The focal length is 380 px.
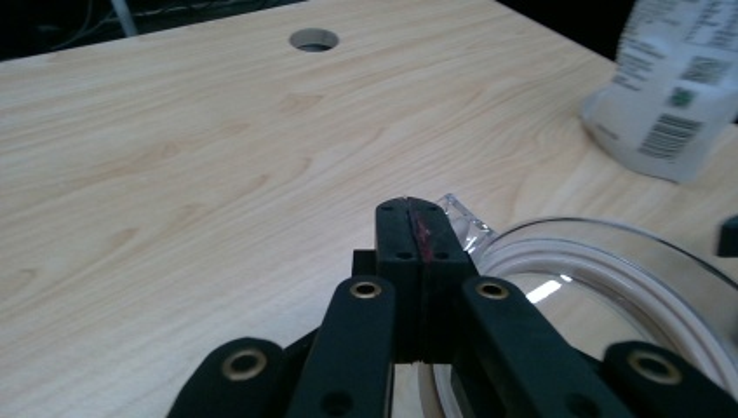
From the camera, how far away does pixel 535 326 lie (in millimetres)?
63

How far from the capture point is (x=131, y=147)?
26.4 cm

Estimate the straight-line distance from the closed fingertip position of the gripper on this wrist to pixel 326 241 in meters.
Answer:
0.118

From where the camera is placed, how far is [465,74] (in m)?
0.356

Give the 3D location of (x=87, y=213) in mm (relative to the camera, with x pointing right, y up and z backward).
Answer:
(-170, -2, -226)

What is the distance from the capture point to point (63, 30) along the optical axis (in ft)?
4.347

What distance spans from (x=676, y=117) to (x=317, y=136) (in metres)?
0.245

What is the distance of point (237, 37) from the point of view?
1.213 ft

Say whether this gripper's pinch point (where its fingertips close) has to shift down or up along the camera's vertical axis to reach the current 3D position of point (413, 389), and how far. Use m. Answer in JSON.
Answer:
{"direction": "down", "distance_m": 0.075}

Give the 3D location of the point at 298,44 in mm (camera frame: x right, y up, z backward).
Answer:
(-70, 163, -371)

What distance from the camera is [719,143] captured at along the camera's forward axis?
31.3 centimetres

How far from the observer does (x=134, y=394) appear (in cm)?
16.6

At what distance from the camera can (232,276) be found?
206 millimetres

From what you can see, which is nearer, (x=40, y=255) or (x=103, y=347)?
(x=103, y=347)

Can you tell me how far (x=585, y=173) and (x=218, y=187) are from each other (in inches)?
10.27

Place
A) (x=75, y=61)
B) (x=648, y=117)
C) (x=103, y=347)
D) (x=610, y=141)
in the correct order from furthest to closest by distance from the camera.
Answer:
(x=75, y=61) > (x=610, y=141) > (x=648, y=117) > (x=103, y=347)

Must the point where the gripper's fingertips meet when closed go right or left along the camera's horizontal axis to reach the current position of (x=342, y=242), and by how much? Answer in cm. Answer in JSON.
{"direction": "left", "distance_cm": 2.6}

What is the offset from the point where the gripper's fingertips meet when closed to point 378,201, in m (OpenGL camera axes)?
(-0.004, 0.013, -0.134)

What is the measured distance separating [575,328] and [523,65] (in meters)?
0.273

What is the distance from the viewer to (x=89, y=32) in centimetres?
137.0

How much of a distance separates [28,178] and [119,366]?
0.153 meters

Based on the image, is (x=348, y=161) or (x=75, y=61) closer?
(x=348, y=161)

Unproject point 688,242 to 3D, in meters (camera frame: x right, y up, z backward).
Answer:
(0.206, -0.022, -0.243)

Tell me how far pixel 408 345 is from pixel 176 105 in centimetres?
29.0

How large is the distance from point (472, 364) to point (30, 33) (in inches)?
62.51

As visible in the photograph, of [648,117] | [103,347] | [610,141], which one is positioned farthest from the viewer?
[610,141]
